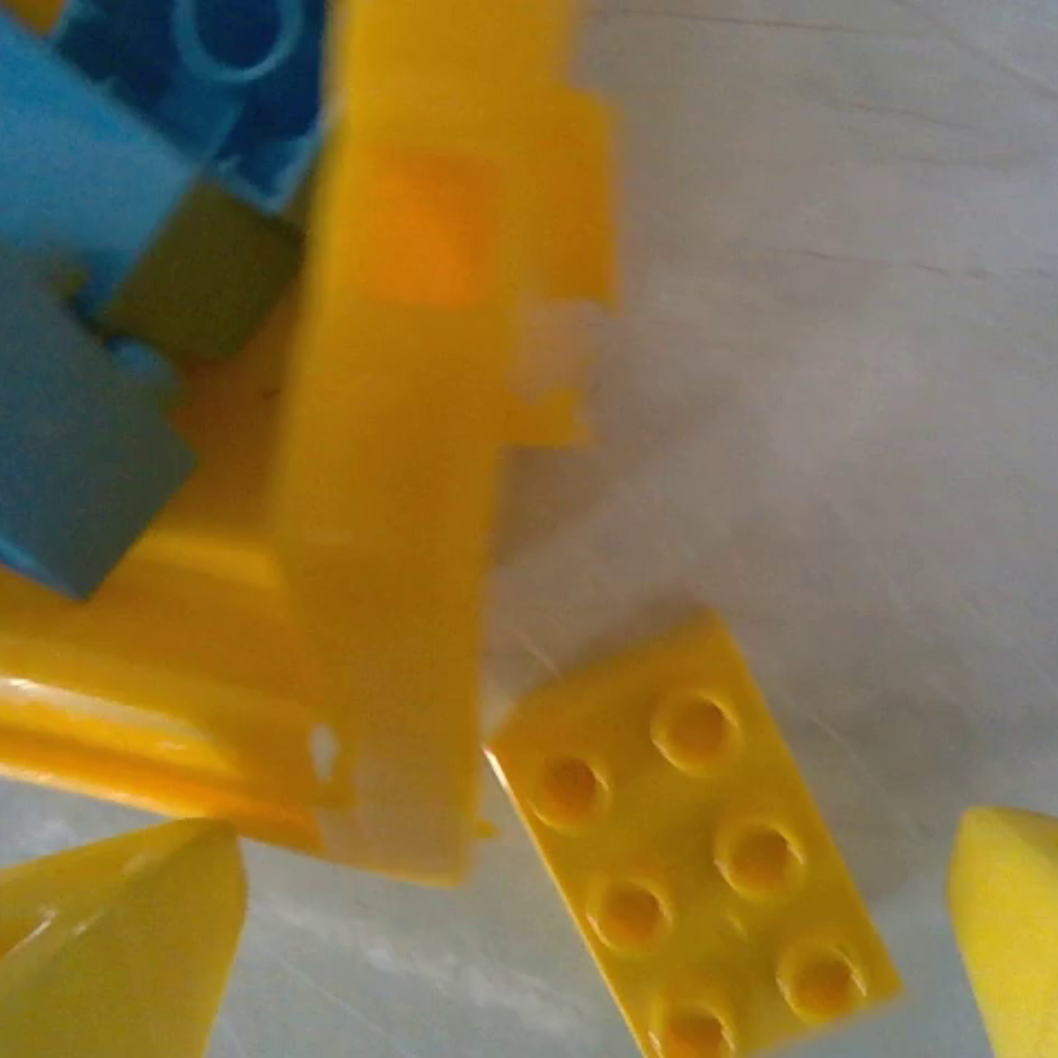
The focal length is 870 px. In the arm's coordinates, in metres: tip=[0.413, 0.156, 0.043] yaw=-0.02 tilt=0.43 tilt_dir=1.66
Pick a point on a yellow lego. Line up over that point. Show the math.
Yellow lego: at (655, 783)
Where the gripper would land: (595, 832)
Gap right in the picture ≈ 0.008 m
Gap up in the picture ≈ 0.006 m
Picture right, in the arm's axes = (cos(yaw), sin(yaw)) = (cos(-0.02), sin(-0.02)) = (1.000, -0.020)
Picture up, in the arm's axes = (-sin(yaw), cos(yaw)) = (0.020, 1.000)
Move = gap right × picture right + gap up × picture up = 0.008 × (1.000, -0.020) + 0.006 × (0.020, 1.000) = (0.008, 0.006) m
Goal = tip + move = (0.413, 0.156) + (0.008, 0.006) = (0.421, 0.162) m
Length of the move = √(0.008² + 0.006²) = 0.010 m
Lined up before moving (within 0.02 m)? 0.010 < 0.02, so yes
